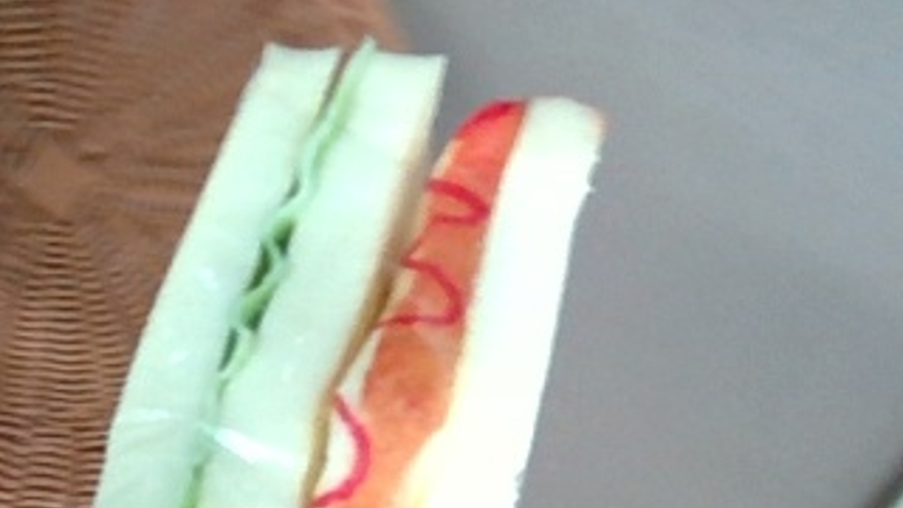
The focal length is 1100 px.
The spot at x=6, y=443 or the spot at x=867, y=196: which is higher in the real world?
The spot at x=6, y=443 is higher.
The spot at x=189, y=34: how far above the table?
It's 16 mm up.
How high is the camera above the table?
It's 437 mm up.
